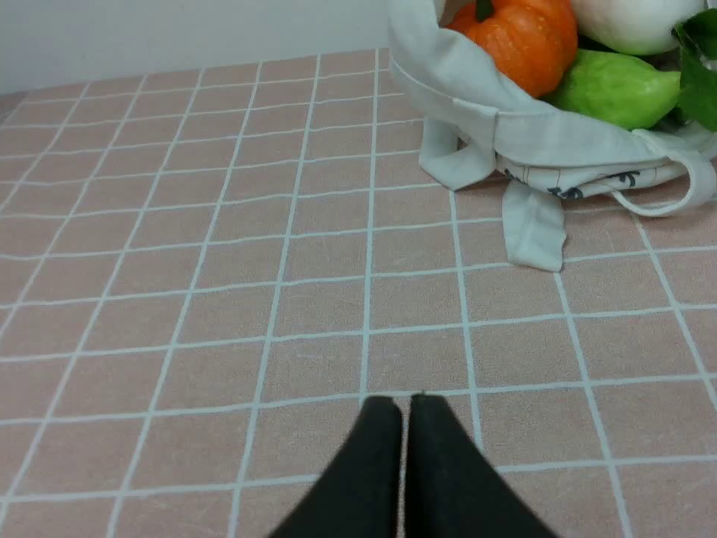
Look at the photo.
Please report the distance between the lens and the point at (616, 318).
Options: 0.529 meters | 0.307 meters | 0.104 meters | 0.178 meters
0.307 meters
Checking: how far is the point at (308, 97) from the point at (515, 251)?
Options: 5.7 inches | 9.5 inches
9.5 inches
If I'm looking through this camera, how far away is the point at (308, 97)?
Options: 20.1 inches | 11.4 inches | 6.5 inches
20.1 inches
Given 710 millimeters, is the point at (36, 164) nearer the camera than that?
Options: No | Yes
Yes
